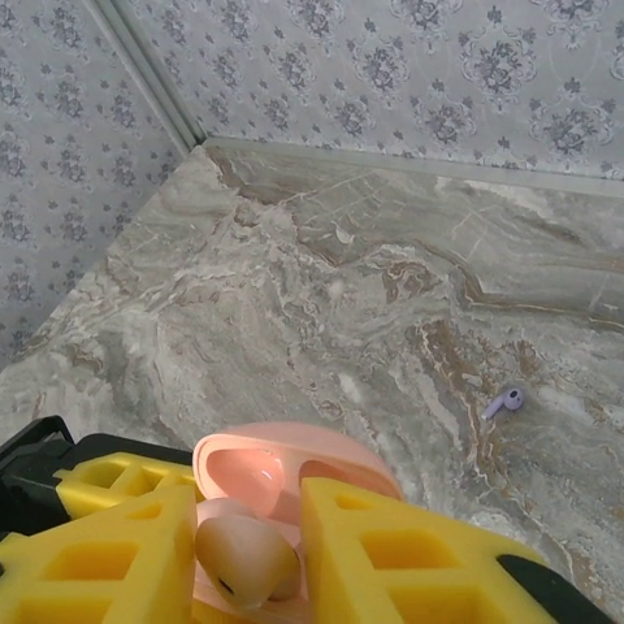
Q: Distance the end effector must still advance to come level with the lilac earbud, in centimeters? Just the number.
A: 23.1
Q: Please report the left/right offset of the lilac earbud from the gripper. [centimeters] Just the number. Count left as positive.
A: -19.2
